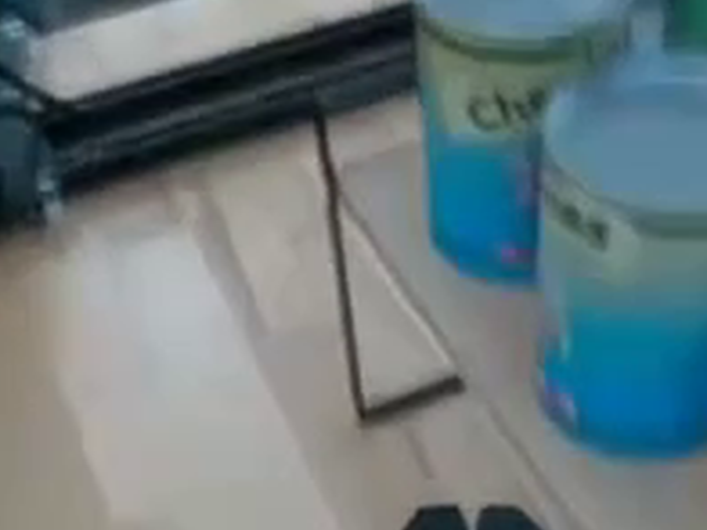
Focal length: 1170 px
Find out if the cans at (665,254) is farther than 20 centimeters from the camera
Yes.
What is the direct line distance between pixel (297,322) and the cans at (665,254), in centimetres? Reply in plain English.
Measured point to point, pixel (297,322) and the cans at (665,254) are 33.8 centimeters apart.
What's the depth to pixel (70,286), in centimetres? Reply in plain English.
The estimated depth of pixel (70,286) from the camera is 65.2 centimeters.
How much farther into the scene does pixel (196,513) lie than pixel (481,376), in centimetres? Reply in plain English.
Subtracting the depth of pixel (481,376) from that of pixel (196,513) gives 14.6 centimeters.
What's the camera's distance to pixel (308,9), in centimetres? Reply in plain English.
The estimated depth of pixel (308,9) from the camera is 83.3 centimeters.
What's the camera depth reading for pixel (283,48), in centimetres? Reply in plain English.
The camera's distance to pixel (283,48) comes out to 78.0 centimeters.
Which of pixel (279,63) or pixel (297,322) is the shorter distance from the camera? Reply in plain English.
In the comparison between pixel (279,63) and pixel (297,322), the closer to the camera is pixel (297,322).
